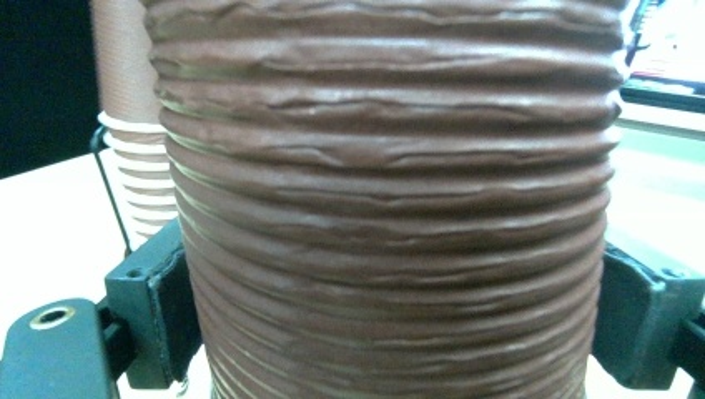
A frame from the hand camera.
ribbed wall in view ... Yep.
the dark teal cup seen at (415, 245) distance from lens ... Not found.
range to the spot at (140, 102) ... 0.25 meters.
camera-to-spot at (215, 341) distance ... 0.06 meters.
